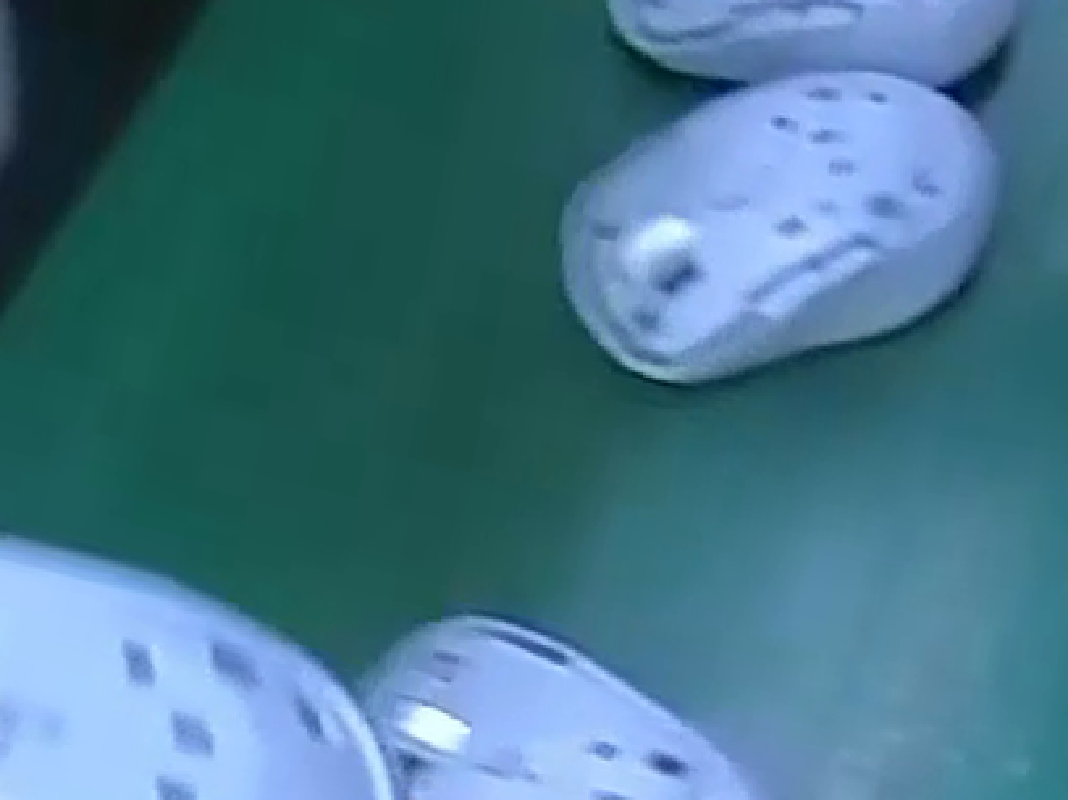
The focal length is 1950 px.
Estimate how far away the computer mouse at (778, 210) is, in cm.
46.4
